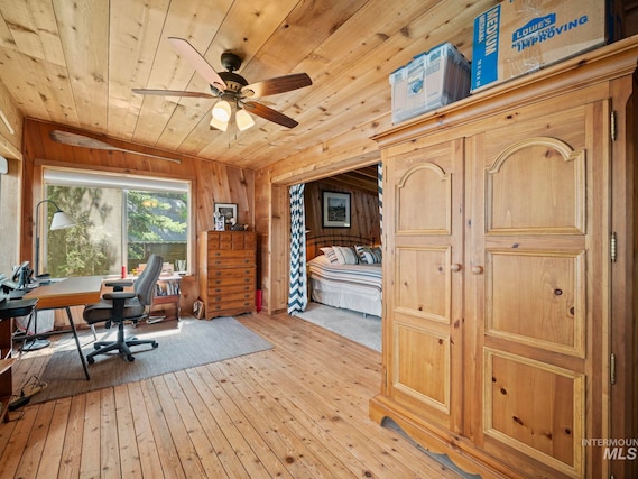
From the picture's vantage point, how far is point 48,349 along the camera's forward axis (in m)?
2.85

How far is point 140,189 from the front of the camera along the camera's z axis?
4.03 metres

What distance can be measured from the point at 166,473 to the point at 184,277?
3.20m

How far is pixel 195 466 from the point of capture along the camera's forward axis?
4.85 ft

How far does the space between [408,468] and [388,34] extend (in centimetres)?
240

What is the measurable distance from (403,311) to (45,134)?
4.54 meters

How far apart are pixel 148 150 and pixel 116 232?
1.27 meters

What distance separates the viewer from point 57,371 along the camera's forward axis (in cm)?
239

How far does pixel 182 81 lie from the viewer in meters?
2.23

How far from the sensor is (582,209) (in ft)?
3.74

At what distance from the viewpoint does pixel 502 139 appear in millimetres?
1354

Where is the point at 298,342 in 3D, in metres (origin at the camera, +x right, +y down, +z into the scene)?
(-0.25, 1.20, 3.28)

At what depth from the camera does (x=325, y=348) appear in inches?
123

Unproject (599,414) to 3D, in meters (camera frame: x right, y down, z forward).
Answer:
(1.03, 0.65, 1.11)

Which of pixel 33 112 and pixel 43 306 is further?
pixel 33 112

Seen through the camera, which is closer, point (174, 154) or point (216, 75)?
point (216, 75)

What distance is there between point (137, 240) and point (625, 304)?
4.84m

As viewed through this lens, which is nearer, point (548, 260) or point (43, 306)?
point (548, 260)

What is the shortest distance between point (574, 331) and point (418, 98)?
4.33 feet

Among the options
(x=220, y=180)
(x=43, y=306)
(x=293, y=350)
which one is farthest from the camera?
(x=220, y=180)

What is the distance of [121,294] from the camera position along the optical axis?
2.57 m

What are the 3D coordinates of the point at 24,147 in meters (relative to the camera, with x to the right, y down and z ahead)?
(-3.48, -1.08, 3.14)

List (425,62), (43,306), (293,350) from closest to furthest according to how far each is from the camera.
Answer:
(425,62)
(43,306)
(293,350)
